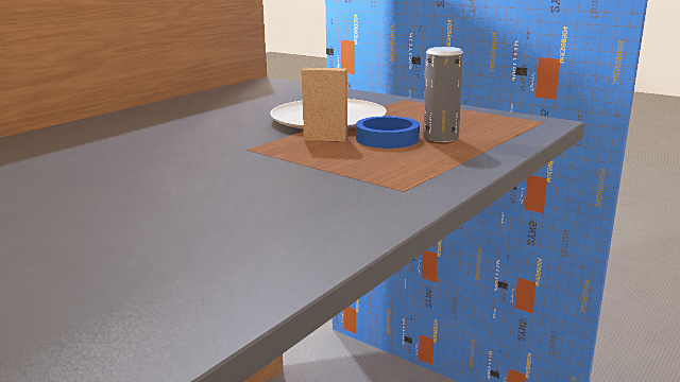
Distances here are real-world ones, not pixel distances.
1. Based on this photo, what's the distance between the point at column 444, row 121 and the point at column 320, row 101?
18.3 cm
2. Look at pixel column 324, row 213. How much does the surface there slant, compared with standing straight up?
90°
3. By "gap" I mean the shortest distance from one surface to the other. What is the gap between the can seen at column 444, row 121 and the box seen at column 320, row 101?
11.4 cm
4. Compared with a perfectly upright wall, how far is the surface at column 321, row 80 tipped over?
0°
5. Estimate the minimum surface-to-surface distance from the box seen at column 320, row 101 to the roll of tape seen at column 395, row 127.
1.2 cm
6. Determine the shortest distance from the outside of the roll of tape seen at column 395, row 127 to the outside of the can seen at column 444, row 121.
0.6 cm
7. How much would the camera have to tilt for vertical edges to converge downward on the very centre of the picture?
69°
